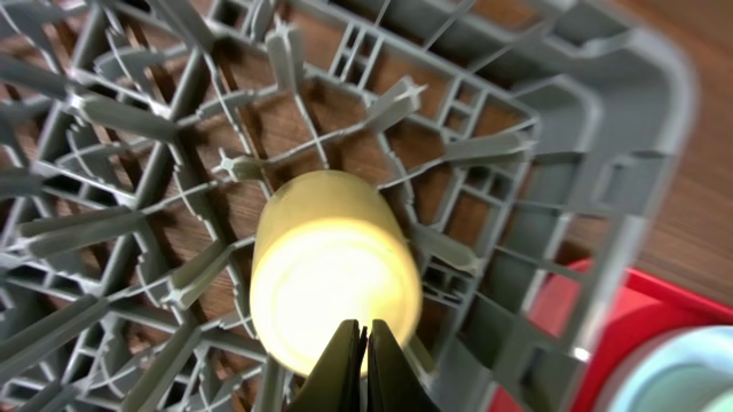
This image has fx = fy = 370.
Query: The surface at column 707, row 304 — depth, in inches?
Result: ~10 in
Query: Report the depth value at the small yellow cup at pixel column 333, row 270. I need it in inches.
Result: ~5 in
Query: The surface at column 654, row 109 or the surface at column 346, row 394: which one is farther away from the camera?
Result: the surface at column 654, row 109
